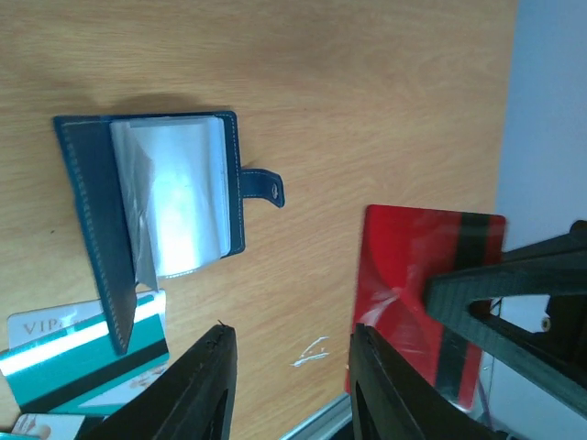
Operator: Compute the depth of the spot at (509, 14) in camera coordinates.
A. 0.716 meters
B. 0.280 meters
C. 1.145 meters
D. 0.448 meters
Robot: D
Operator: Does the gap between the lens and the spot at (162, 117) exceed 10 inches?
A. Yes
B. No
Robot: B
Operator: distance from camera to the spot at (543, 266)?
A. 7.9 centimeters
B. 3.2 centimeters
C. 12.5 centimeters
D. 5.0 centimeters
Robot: C
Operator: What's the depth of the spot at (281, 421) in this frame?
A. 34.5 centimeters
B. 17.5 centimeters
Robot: A
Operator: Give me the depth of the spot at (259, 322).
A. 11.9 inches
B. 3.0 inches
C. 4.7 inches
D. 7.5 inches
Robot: A
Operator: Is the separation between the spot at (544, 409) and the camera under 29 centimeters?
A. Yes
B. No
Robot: B
